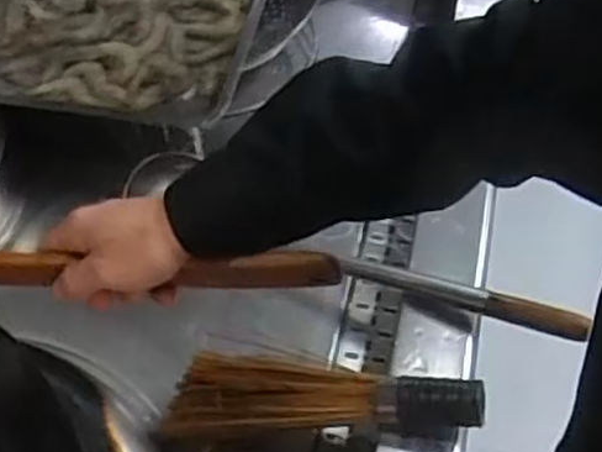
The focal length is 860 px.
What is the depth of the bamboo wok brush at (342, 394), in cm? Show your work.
Edge pixels: (172, 396), (484, 396)
True span across the line of sight ~ 28.4 cm
Span in pixels = 484 - 172 = 312 px
Distance = focal length * true span / span in pixels = 860 * 28.4 / 312 = 78.3 cm
